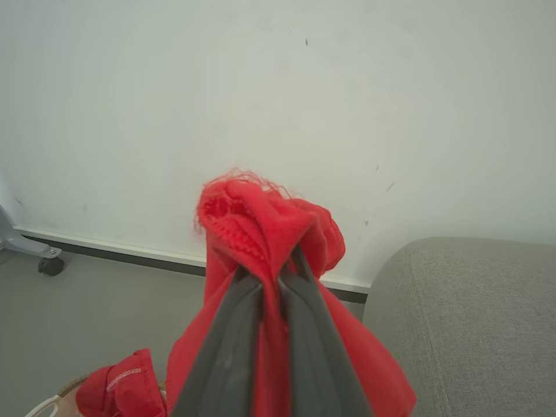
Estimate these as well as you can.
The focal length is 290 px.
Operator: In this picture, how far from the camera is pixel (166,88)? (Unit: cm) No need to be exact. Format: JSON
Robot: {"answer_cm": 58}
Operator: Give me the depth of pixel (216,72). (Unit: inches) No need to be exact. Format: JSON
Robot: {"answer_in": 21}
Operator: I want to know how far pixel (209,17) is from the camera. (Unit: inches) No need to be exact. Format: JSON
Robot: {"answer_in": 20}
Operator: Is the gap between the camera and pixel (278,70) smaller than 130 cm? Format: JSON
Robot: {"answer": true}
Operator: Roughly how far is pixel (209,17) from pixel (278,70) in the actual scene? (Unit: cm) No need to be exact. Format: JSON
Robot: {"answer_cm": 15}
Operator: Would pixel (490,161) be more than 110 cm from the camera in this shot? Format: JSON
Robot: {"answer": false}
